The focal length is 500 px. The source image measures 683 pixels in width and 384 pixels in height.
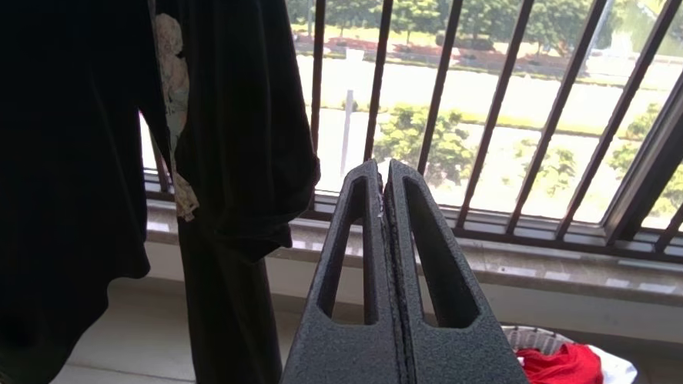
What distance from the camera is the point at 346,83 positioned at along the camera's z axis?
104.8cm

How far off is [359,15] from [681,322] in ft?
3.613

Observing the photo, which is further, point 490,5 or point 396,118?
point 396,118

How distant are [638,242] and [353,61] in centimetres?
84.4

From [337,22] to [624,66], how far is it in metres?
0.565

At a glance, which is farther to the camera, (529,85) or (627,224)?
(627,224)

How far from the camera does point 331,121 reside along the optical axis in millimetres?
1118

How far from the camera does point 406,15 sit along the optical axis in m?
0.939

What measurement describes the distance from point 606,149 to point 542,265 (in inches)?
12.43

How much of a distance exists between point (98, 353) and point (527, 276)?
107.7cm

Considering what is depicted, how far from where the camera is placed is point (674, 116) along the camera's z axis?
1.035 m

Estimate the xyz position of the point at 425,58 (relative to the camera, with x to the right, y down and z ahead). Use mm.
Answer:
(165, -264, 993)

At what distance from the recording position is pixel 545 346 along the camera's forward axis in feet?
3.288

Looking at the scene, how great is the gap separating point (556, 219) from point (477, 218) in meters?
0.200

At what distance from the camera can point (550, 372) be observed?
89.3 centimetres

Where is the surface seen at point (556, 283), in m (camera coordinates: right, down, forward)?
(0.517, 0.221, 1.204)

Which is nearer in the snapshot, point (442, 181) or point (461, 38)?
point (461, 38)

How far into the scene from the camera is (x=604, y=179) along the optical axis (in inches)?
46.32

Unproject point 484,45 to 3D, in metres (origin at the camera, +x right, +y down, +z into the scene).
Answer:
(0.275, -0.283, 0.967)

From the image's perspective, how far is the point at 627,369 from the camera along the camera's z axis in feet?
3.048

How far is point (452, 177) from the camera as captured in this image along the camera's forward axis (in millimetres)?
1195
